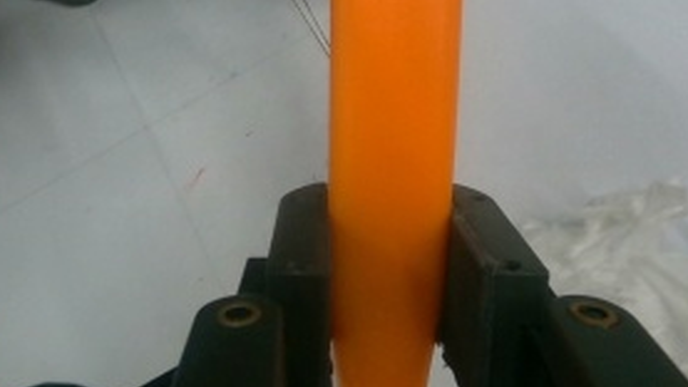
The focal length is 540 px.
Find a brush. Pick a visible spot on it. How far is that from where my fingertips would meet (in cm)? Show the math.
Where the fingertips would meet: pixel (377, 229), depth ≈ 11.2 cm
Brush: pixel (393, 88), depth ≈ 8.5 cm
Forward = object depth - fingertip depth = 8.5 - 11.2 = -2.7 cm
Right of the fingertips ≈ 0.1 cm
Down from the fingertips ≈ -2.4 cm
Total distance = sqrt(forward^2 + right^2 + down^2) = sqrt((-2.7)^2 + 0.1^2 + (-2.4)^2) = 3.6 cm
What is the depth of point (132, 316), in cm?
22.3
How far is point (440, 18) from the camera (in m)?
0.083
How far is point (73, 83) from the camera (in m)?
0.277
